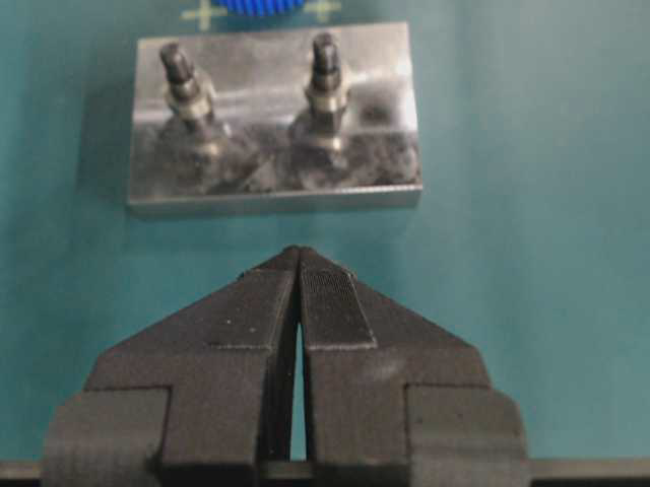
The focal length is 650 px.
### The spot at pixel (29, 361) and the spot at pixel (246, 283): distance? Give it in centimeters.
23.9cm

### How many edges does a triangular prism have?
A triangular prism has nine edges.

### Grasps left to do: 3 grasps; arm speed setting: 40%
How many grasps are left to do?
There are 3 grasps left to do.

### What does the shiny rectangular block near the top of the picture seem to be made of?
Polished metal

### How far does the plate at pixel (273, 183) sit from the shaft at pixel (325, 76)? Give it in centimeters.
5.9cm

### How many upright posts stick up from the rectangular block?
There are two upright posts on the block.

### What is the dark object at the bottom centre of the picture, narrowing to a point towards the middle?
It is a gripper, with its fingers pointing into the scene.

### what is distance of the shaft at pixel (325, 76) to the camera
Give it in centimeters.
29.4cm

